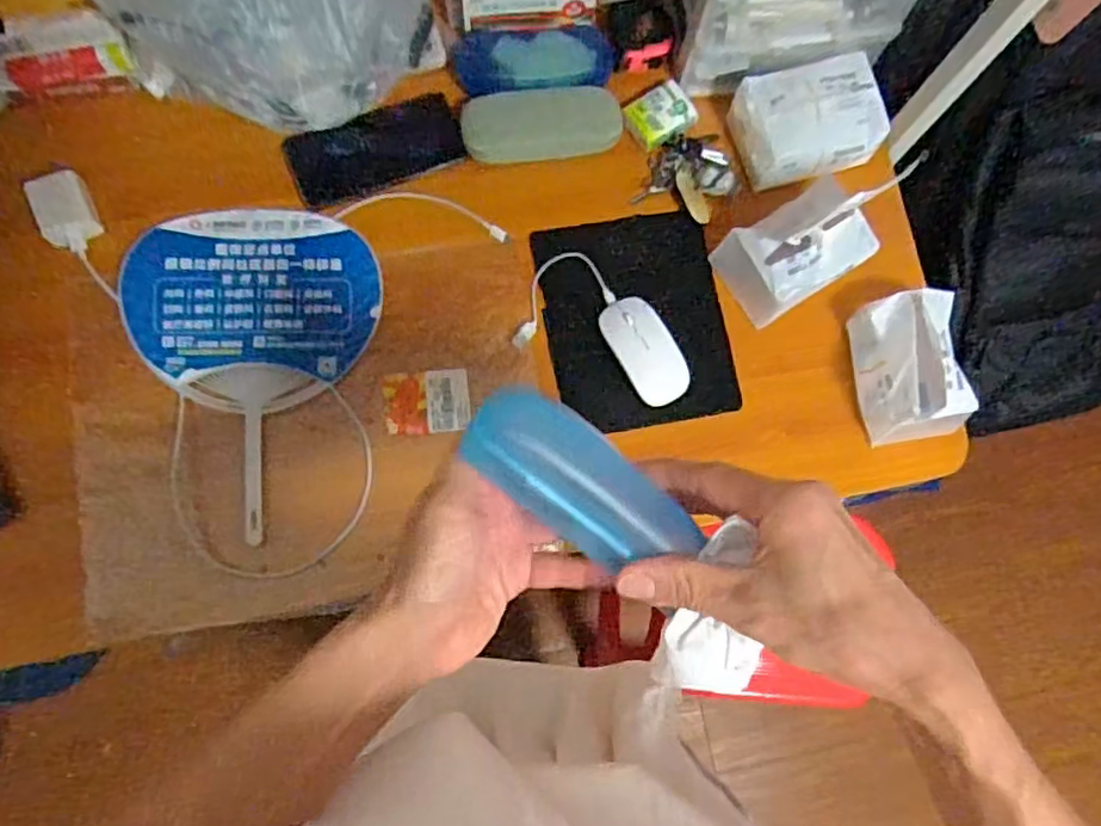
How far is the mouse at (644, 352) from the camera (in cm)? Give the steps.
Opposite edges: (614, 299), (675, 401)
Physical size ≈ 11.6 cm
Size in the image = √((675 − 614)² + (401 − 299)²) = 119 px
Focal length ≈ 700 px
Distance = focal length × physical size ÷ size in the image = 700 × 11.6 ÷ 119 = 68.2 cm
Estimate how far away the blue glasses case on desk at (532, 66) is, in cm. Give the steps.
Opposite edges: (450, 66), (613, 52)
Physical size ≈ 16.6 cm
Size in the image = √((613 − 450)² + (66 − 52)²) = 164 px
Distance = focal length × physical size ÷ size in the image = 700 × 16.6 ÷ 164 = 70.9 cm
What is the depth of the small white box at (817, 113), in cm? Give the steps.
Opposite edges: (732, 141), (883, 101)
Physical size ≈ 15.8 cm
Size in the image = √((883 − 732)² + (141 − 101)²) = 156 px
Distance = focal length × physical size ÷ size in the image = 700 × 15.8 ÷ 156 = 70.9 cm
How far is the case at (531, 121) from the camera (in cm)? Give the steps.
Opposite edges: (461, 132), (623, 118)
Physical size ≈ 16.1 cm
Size in the image = √((623 − 461)² + (132 − 118)²) = 163 px
Distance = focal length × physical size ÷ size in the image = 700 × 16.1 ÷ 163 = 69.1 cm
